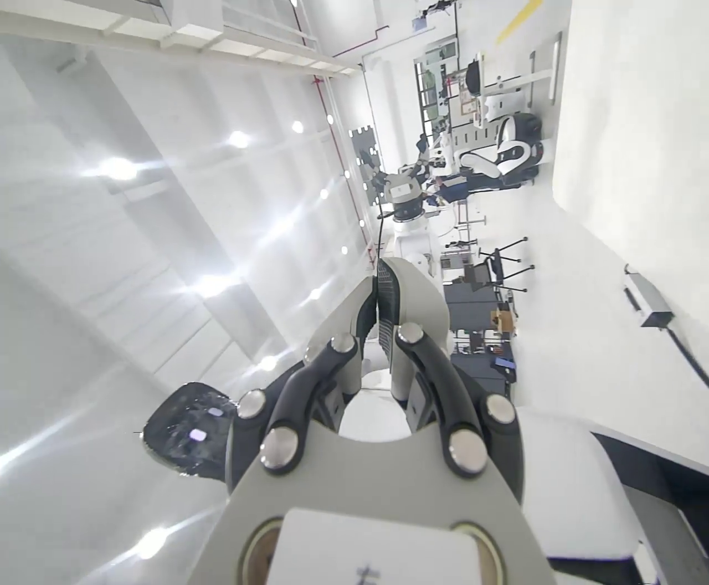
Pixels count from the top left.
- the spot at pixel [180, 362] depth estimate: 3.669 metres.
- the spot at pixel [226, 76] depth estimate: 4.487 metres.
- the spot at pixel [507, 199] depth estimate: 4.111 metres.
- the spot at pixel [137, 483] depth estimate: 3.186 metres.
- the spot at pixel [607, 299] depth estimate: 1.722 metres.
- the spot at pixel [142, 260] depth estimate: 3.285 metres.
